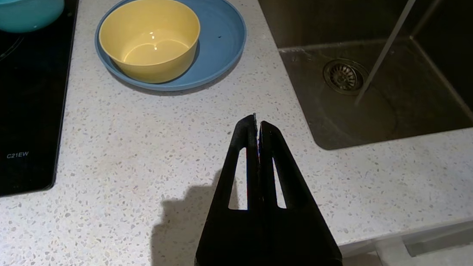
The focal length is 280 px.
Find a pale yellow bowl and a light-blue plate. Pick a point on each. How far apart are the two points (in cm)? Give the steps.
Pale yellow bowl: at (150, 30), depth ≈ 37.3 cm
Light-blue plate: at (222, 38), depth ≈ 38.1 cm
Gap in the image plane ≈ 9.7 cm
Depth gap = 38.1 - 37.3 = 0.8 cm
Total distance = sqrt(gap in the image plane^2 + depth gap^2) = sqrt(9.7^2 + 0.8^2) = 9.7 cm
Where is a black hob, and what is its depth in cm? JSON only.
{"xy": [10, 66], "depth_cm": 35.1}
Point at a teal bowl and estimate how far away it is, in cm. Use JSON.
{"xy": [19, 4], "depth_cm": 33.7}
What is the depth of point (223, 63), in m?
0.360
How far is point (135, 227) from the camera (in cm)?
26.2
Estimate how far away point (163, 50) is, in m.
0.373
